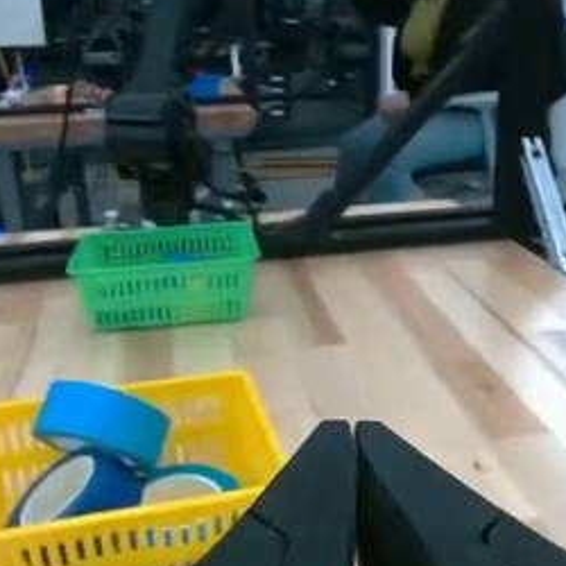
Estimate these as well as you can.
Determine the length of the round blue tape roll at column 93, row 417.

about 5.7 centimetres

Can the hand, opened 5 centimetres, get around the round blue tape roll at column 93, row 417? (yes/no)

yes

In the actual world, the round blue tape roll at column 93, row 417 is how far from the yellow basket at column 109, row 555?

about 6.2 centimetres

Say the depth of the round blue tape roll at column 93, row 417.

about 32.7 centimetres

